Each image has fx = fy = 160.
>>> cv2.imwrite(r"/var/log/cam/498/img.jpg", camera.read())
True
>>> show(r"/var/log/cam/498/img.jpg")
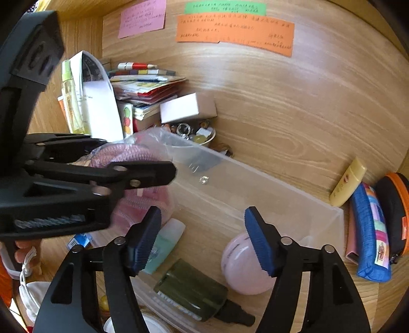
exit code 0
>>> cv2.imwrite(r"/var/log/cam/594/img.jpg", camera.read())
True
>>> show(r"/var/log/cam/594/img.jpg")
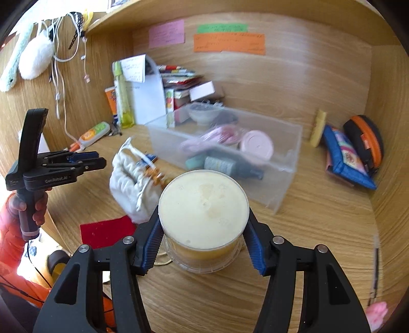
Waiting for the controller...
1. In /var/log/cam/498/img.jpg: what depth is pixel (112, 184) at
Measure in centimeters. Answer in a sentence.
I'd say 7.5 cm.
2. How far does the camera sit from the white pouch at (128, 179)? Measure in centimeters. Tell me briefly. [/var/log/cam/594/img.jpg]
Roughly 15.8 cm from the viewpoint.
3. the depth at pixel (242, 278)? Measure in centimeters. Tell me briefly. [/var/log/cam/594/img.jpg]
Maybe 13.6 cm.
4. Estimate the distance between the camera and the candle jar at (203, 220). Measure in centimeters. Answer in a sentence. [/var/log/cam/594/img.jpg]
The camera is 8.4 cm from the candle jar at (203, 220).
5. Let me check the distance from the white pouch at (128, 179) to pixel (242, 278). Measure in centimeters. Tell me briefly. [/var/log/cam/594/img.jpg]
Best guess: 16.3 cm.
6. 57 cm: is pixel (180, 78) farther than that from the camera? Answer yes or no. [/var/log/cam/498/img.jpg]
no
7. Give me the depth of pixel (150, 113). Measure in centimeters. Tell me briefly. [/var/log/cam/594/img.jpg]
Looks like 43.0 cm.
